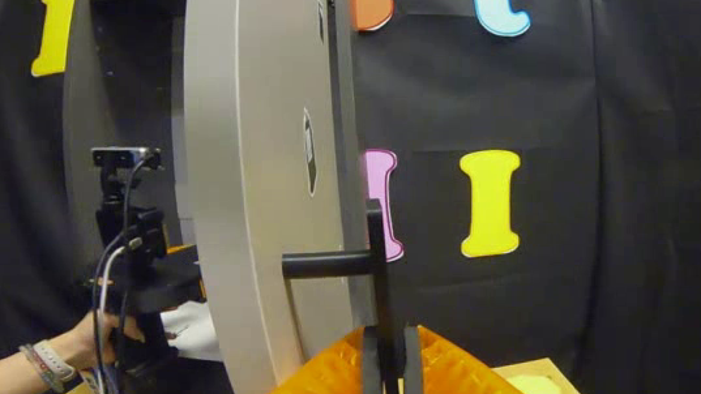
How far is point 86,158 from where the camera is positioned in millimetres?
483

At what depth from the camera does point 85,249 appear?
1.537ft

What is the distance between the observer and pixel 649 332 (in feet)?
2.584

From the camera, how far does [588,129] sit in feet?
3.109

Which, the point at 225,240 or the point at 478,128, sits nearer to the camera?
the point at 225,240

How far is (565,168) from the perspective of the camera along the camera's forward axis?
96.5 cm

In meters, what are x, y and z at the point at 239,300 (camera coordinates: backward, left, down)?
(-0.110, 0.031, 0.033)

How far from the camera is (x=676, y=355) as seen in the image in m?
0.689

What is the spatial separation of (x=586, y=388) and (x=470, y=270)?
1.988 feet

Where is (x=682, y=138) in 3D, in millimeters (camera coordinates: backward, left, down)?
(-680, -703, -113)

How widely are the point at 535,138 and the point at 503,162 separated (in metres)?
0.111

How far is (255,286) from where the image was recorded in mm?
110

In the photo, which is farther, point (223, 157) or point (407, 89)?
point (407, 89)

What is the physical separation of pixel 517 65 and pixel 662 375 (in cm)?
97.6

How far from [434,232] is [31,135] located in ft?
3.637

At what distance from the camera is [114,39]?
523 millimetres

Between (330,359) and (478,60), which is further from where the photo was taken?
(478,60)

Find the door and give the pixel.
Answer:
(256,90)
